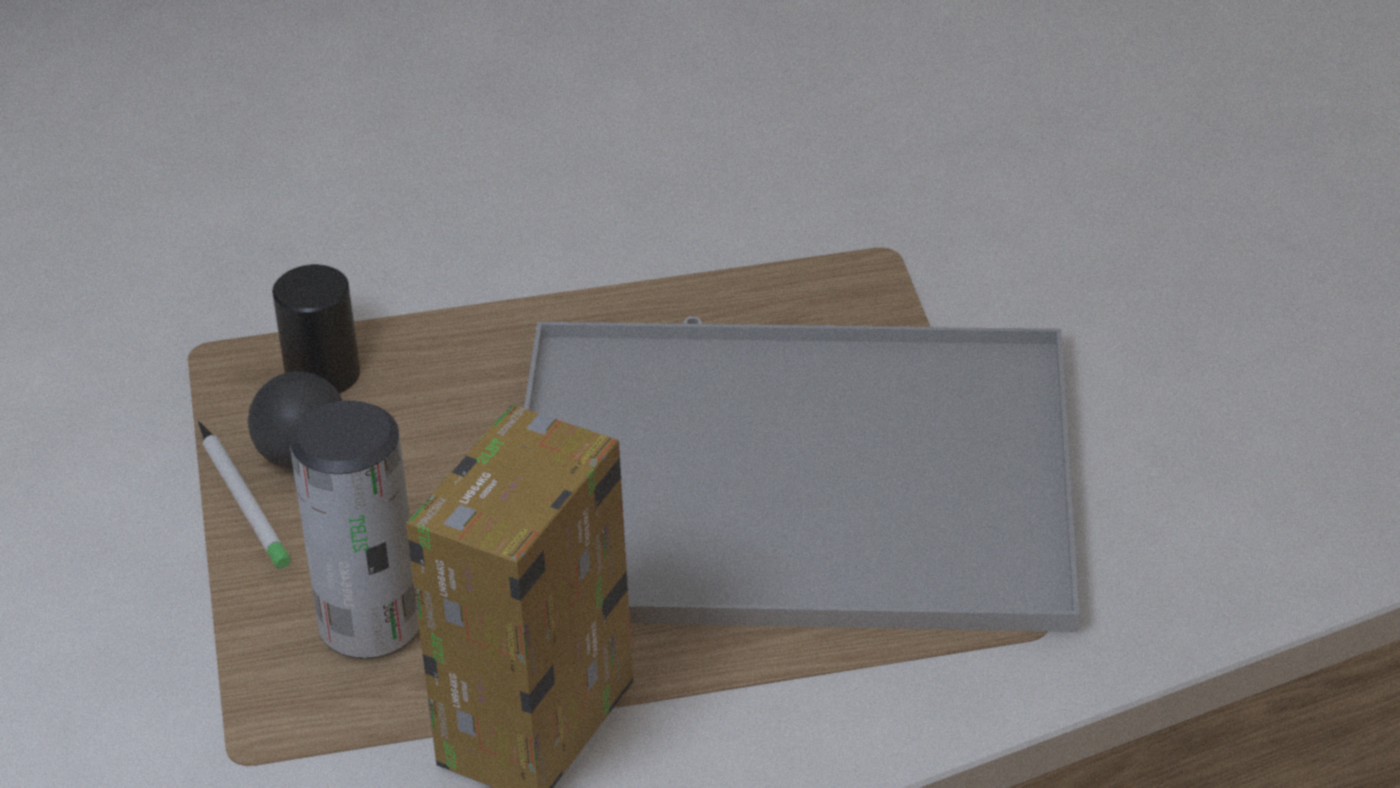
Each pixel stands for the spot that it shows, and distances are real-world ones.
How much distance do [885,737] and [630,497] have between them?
216 mm

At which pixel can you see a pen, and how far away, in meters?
[245,499], 1.573 meters

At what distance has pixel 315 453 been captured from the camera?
4.624 feet

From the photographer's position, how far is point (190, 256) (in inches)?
69.10

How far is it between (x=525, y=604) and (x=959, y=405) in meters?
0.38

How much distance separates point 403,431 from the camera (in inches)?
63.99

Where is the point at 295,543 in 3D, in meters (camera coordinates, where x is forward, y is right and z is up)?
(1.558, -0.215, -0.079)

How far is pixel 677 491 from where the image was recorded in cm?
157.7

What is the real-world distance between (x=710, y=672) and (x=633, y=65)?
551 mm

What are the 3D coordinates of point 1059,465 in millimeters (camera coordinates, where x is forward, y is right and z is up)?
(1585, 194, -39)

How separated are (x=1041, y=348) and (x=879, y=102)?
0.27 metres

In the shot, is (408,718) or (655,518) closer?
(408,718)

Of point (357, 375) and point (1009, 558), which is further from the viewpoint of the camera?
point (357, 375)

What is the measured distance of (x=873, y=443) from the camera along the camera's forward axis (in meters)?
1.60

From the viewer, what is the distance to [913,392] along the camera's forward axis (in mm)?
1634

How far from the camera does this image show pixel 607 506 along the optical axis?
1379 mm

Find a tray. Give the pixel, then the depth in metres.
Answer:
[829,470], 1.587 metres

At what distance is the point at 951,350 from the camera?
65.41 inches

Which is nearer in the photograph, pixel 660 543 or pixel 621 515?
pixel 621 515
